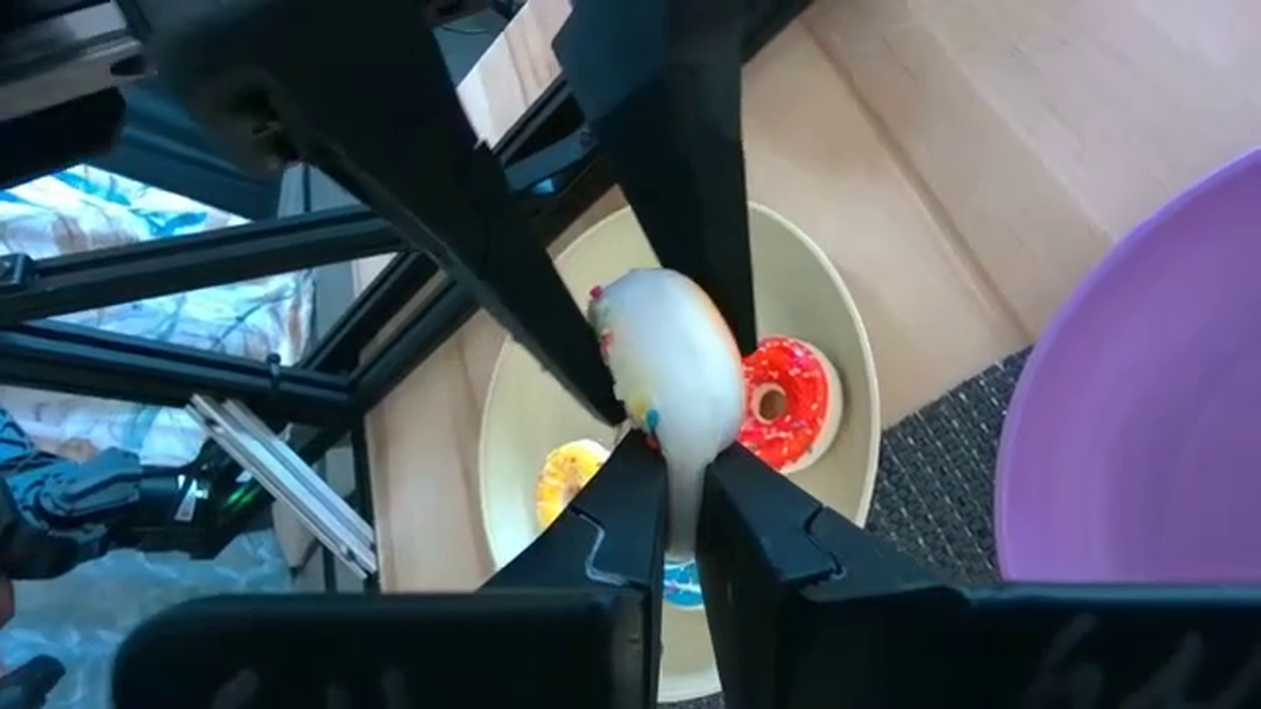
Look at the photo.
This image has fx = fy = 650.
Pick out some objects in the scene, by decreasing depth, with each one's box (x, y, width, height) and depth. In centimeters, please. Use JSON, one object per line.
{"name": "yellow donut", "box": [536, 439, 73, 91], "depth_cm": 28.3}
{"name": "dark gray woven mat", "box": [867, 351, 162, 232], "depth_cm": 20.3}
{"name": "purple bowl", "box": [995, 150, 266, 433], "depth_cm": 16.5}

